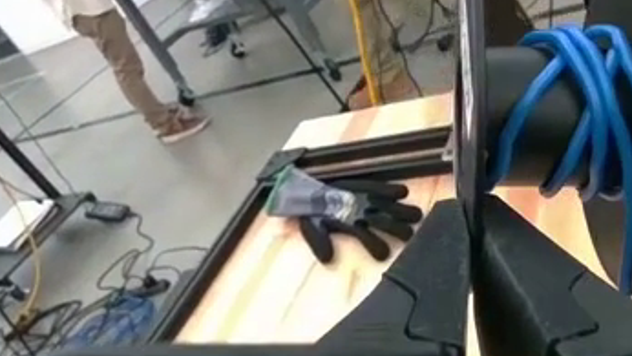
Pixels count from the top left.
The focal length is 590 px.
For pixel [249, 300] and pixel [581, 103], whose distance to the camera is larger?
[1] pixel [581, 103]
[2] pixel [249, 300]
=> [2]
Quick check: how far is pixel [543, 221] from pixel [284, 278]?
[1] 30.4cm
[2] 65.0cm
=> [1]
How much distance separates the camera from pixel [21, 201]?
[1] 465.5cm
[2] 303.6cm
=> [2]
Need to know the nearer one: pixel [433, 309] or pixel [543, 221].
[1] pixel [543, 221]
[2] pixel [433, 309]
=> [2]
Give me the depth of pixel [284, 278].
[1] 70.8cm
[2] 36.8cm
=> [1]
